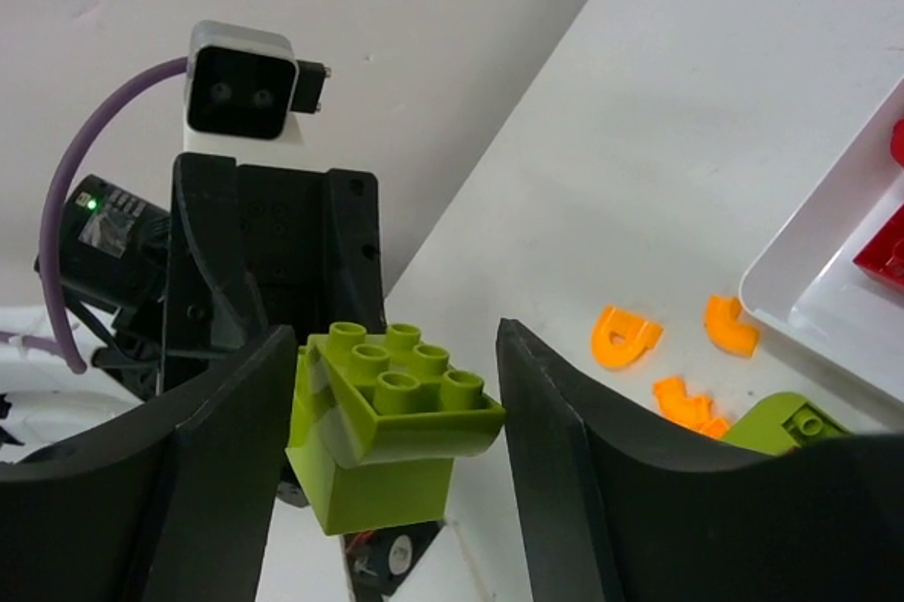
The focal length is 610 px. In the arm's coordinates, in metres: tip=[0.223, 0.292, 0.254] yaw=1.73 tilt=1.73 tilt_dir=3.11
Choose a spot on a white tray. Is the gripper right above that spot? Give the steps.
White tray: pixel (803, 289)
Where the gripper would land: (402, 338)
Offset right in the picture: about 0.056 m
Offset up in the picture: about 0.131 m
Picture right, in the arm's axes = (cos(yaw), sin(yaw)) = (cos(1.73), sin(1.73)) = (-0.159, 0.987)
Picture up, in the arm's axes = (-sin(yaw), cos(yaw)) = (-0.987, -0.159)
Move = offset right * picture right + offset up * picture up = 0.056 * (-0.159, 0.987) + 0.131 * (-0.987, -0.159) = (-0.138, 0.034) m
New position = tip + move = (0.223, 0.292) + (-0.138, 0.034) = (0.085, 0.326) m
Length of the move = sqrt((-0.138)^2 + 0.034^2) = 0.142 m
Lined up (within 0.02 m)? 0.142 >= 0.02, so no
